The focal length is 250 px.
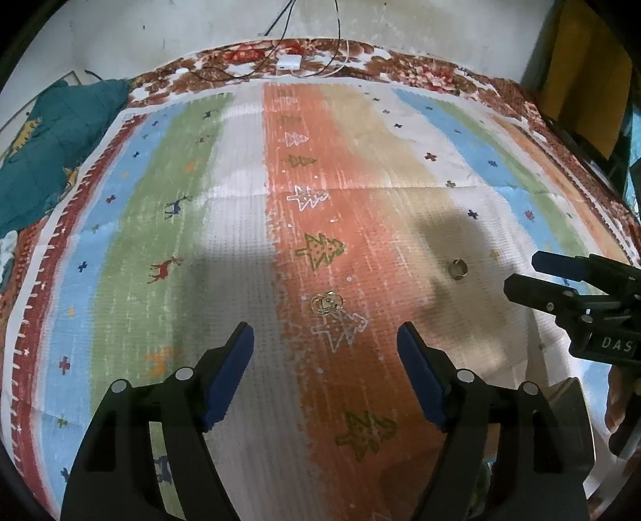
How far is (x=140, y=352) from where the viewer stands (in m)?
0.143

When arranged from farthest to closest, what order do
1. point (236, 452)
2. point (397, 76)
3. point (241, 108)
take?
point (397, 76) > point (241, 108) > point (236, 452)

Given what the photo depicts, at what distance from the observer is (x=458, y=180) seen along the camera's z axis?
0.957 feet

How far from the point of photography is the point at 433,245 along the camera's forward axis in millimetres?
227

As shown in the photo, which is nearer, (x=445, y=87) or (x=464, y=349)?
(x=464, y=349)

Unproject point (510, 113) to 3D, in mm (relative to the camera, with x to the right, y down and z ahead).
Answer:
(734, -600, 621)

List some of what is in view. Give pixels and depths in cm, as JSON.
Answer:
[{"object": "striped woven mat", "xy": [240, 240], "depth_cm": 21.0}]

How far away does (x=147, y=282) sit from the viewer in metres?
0.177

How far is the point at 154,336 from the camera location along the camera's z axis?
152 millimetres

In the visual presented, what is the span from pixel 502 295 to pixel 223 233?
27.7 cm

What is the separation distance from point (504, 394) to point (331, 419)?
0.360 feet

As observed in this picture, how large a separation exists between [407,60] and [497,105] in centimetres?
38.9

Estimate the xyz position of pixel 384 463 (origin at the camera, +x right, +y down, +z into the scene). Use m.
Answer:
(0.040, 0.131, 0.120)

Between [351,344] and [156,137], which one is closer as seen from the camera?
[351,344]

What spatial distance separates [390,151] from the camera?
316mm

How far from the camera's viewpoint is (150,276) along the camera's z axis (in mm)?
180

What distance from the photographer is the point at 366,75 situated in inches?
21.23

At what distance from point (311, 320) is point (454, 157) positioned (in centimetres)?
34.2
